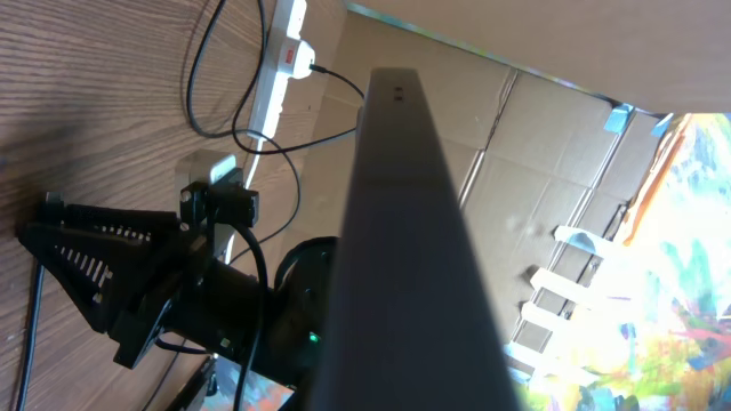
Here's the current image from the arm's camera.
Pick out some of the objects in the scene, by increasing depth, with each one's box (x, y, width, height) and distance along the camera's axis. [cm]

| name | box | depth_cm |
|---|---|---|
| white power adapter | [249, 0, 66, 138] | 49.4 |
| brown cardboard sheet | [331, 13, 181, 135] | 94.1 |
| brown cardboard sheet | [465, 74, 152, 265] | 95.7 |
| brown cardboard sheet | [599, 113, 61, 88] | 96.0 |
| brown cardboard sheet | [292, 96, 67, 140] | 102.9 |
| colorful painted sheet | [519, 114, 212, 297] | 109.8 |

